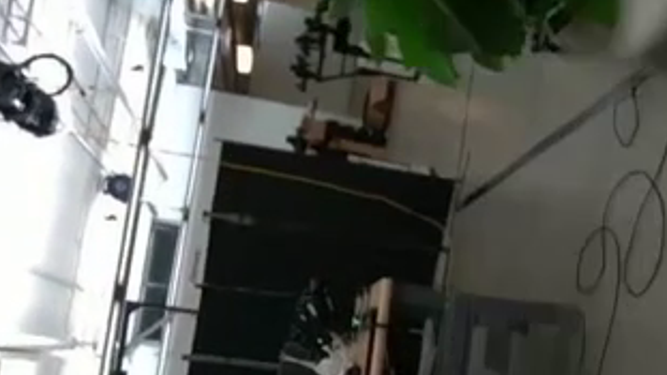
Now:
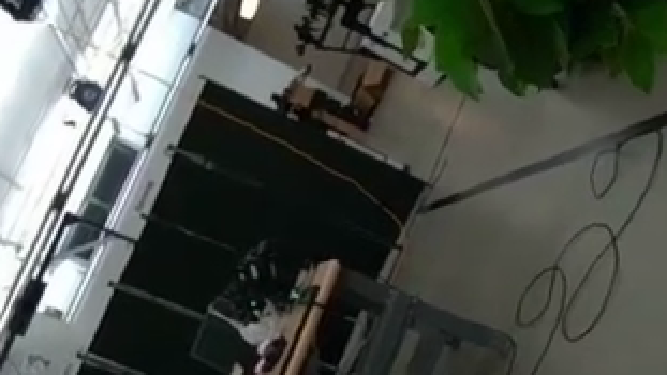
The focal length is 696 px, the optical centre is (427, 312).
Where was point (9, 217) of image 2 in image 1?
[79, 319]
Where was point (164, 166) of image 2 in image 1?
[204, 233]
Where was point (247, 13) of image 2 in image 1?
[244, 68]
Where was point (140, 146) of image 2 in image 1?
[179, 221]
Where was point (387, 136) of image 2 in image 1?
[405, 145]
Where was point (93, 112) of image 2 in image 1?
[128, 201]
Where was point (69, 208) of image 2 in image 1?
[130, 297]
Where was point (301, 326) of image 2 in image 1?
[370, 350]
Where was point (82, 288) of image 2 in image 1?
[161, 367]
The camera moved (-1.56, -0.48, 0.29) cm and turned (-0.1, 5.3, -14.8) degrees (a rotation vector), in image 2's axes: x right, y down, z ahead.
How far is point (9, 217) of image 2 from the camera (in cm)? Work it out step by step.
Same point in image 1: (79, 319)
Lens distortion: small
Corrected for the turn = (79, 319) rotated by (0.1, -5.3, 14.8) degrees = (6, 216)
Disparity in x = 6 - 9 = -3 px, too small to triangulate
Depth: about 366.3 cm
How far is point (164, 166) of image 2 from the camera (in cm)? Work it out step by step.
Same point in image 1: (204, 233)
Lens distortion: small
Corrected for the turn = (204, 233) rotated by (0.1, -5.3, 14.8) degrees = (160, 165)
Disparity in x = 160 - 164 = -4 px, too small to triangulate
Depth: about 386.7 cm
